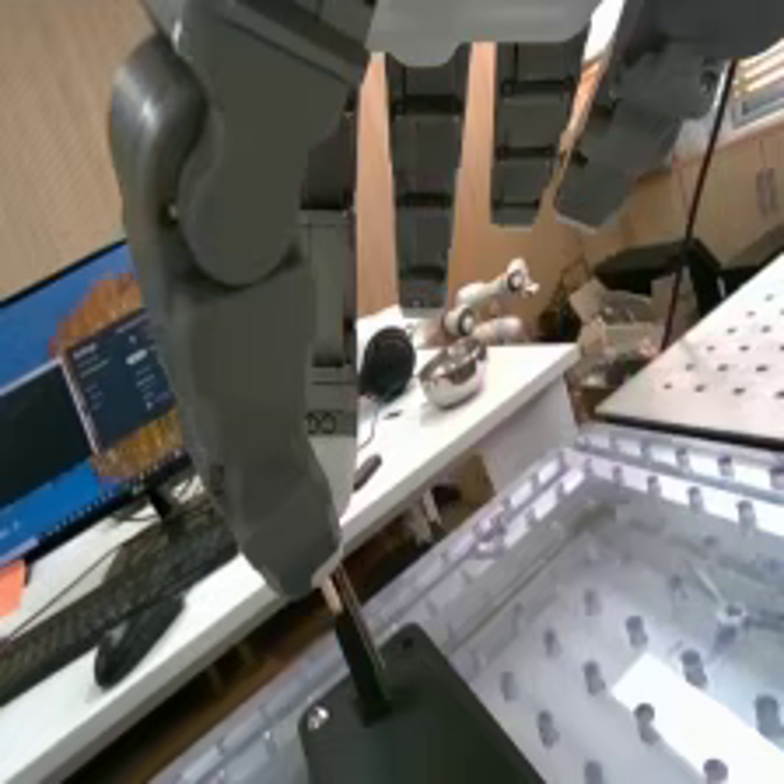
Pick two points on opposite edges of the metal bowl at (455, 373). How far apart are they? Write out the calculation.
Actual size ≈ 10.3 cm
Opposite edges: (423, 390), (486, 358)
Size in pixels = sqrt((486 - 423)^2 + (390 - 358)^2) = 71 px
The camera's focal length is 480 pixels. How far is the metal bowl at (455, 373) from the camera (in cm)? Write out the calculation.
Distance from the camera = focal length * actual size / size in pixels = 480 * 10.3 / 71 = 69.6 cm
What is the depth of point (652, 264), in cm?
217.7
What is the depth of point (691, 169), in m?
2.406
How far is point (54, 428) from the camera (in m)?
0.811
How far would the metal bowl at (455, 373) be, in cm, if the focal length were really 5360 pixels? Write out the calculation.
Distance from the camera = focal length * actual size / size in pixels = 5360 * 10.3 / 71 = 777.6 cm
